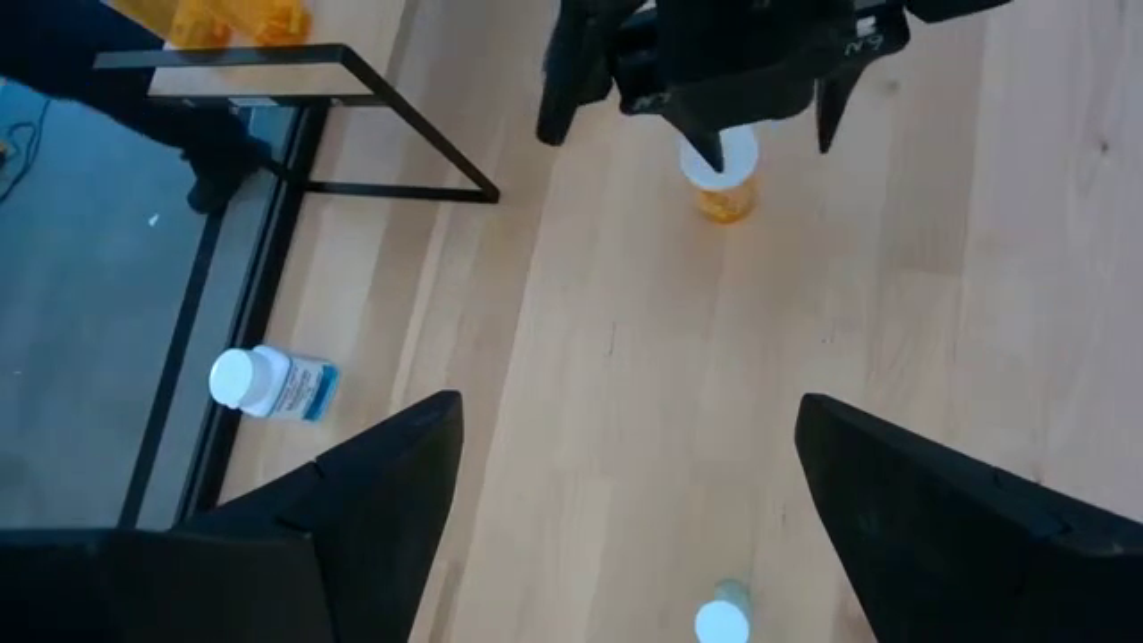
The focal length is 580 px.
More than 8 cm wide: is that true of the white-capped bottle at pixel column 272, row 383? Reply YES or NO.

NO

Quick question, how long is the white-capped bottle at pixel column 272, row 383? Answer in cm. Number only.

8.8

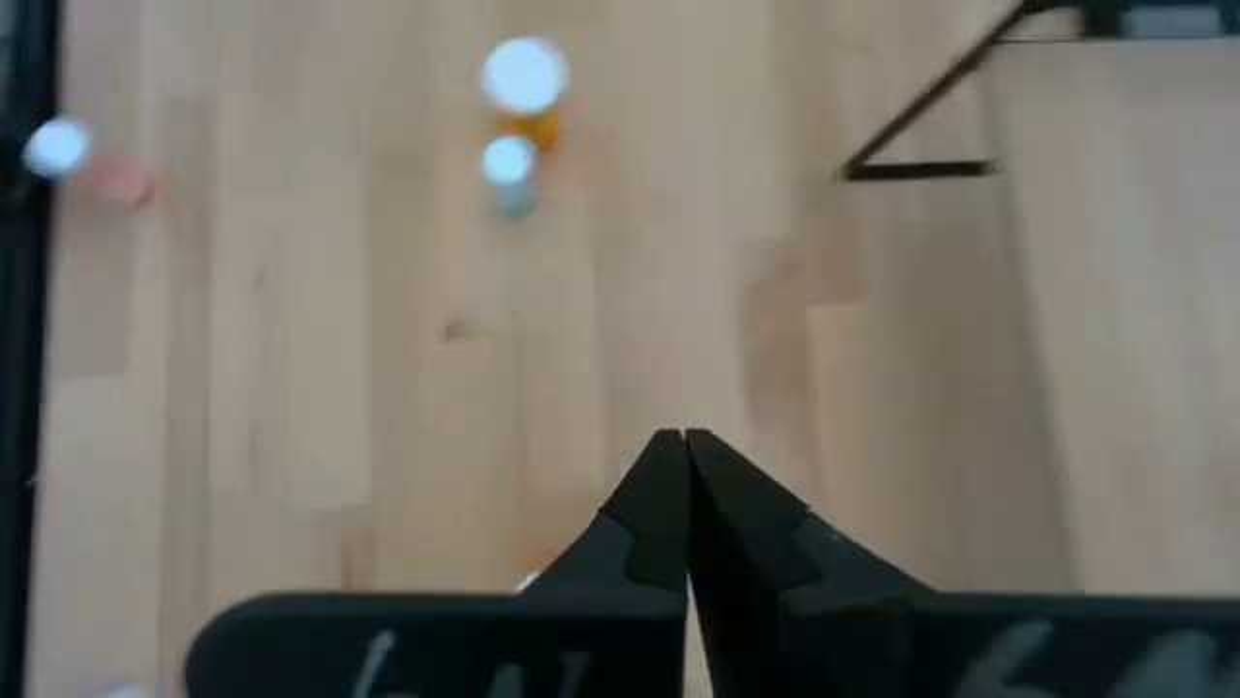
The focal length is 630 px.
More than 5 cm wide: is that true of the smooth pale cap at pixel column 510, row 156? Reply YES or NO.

NO

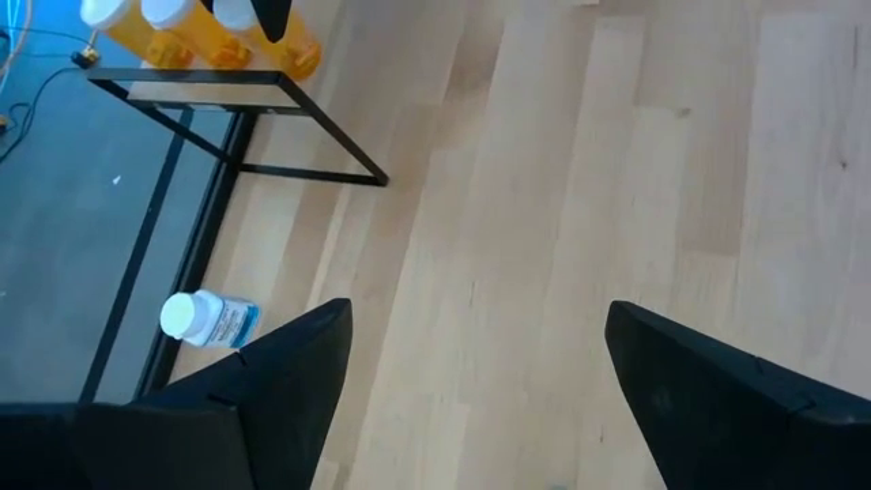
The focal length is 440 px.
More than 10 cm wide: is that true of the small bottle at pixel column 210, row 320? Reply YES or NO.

NO

